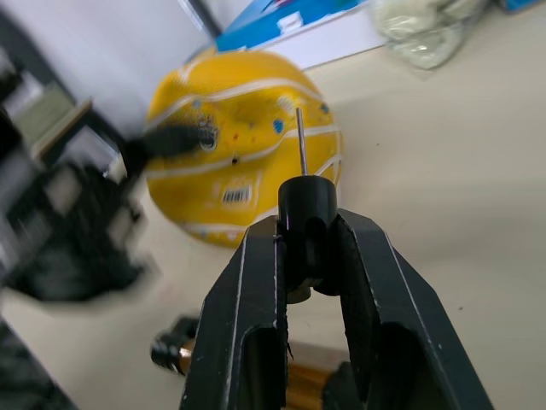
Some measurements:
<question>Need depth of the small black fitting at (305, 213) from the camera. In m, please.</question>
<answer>Seen from the camera, the small black fitting at (305, 213) lies at a depth of 0.089m.</answer>
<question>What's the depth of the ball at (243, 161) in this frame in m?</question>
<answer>In this image, the depth of the ball at (243, 161) is roughly 0.283m.</answer>
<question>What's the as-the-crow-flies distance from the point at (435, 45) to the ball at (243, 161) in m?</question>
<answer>The segment joining the point at (435, 45) and the ball at (243, 161) has a length of 0.252m.</answer>
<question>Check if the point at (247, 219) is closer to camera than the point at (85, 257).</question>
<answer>Nope.</answer>
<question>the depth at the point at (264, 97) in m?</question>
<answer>The distance between the lens and the point at (264, 97) is 0.237m.</answer>
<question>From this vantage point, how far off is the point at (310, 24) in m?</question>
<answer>The point at (310, 24) is at a depth of 0.469m.</answer>
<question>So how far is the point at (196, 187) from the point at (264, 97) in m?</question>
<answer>Between the point at (196, 187) and the point at (264, 97), the distance is 0.103m.</answer>
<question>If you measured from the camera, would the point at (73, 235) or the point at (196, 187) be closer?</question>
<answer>For the point at (73, 235) versus the point at (196, 187), closer to the camera is the point at (73, 235).</answer>
